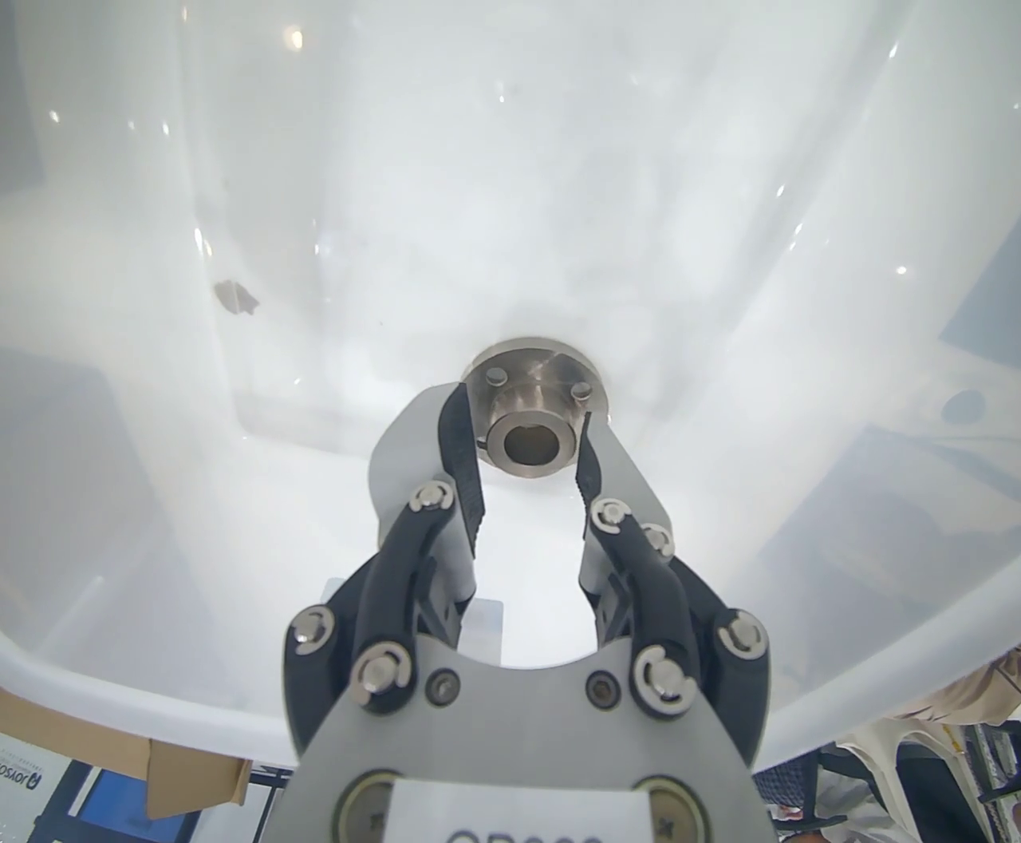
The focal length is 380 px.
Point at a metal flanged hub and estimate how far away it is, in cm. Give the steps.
Location: (533, 390)
Opposite edges: (524, 338), (553, 472)
Span in pixels = √((553 - 524)² + (472 - 338)²) = 137 px
Real span ≈ 4.9 cm
Depth = focal length × real span / span in pixels = 380 × 4.9 / 137 = 13.6 cm
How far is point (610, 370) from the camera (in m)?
0.136
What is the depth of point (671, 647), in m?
0.064
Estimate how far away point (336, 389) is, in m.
0.138
